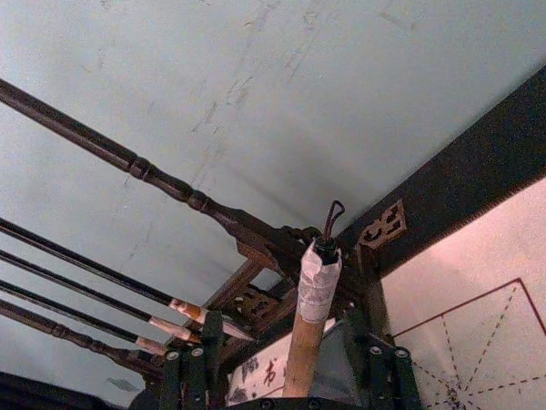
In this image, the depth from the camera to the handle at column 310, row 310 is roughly 14.6 cm.
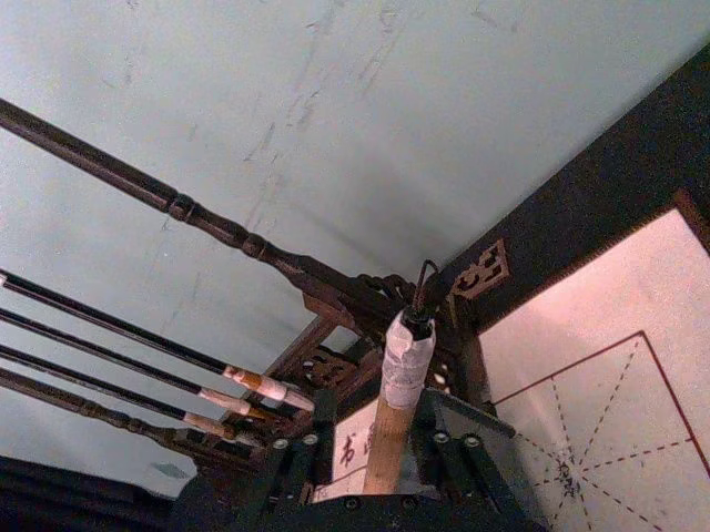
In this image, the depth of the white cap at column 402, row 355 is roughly 13.7 cm.
